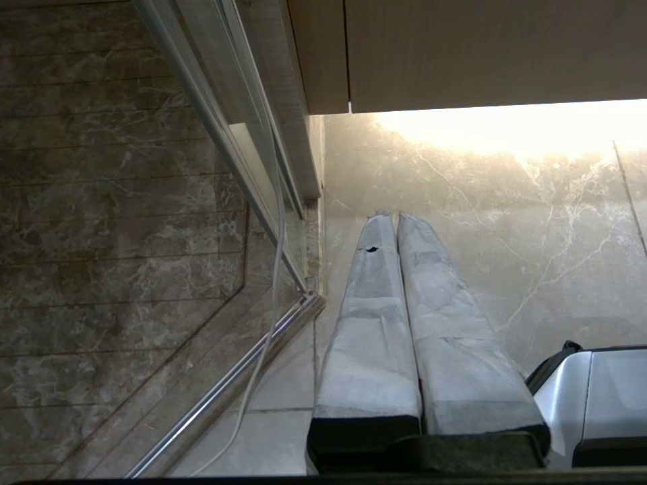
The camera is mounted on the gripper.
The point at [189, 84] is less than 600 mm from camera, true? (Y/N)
Y.
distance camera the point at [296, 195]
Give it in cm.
62.6 cm.
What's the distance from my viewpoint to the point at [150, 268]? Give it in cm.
71.5 cm.
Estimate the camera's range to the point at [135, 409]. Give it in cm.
62.8 cm.
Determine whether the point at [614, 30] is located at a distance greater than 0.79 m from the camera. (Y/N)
N.
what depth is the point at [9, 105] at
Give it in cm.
87.0 cm.
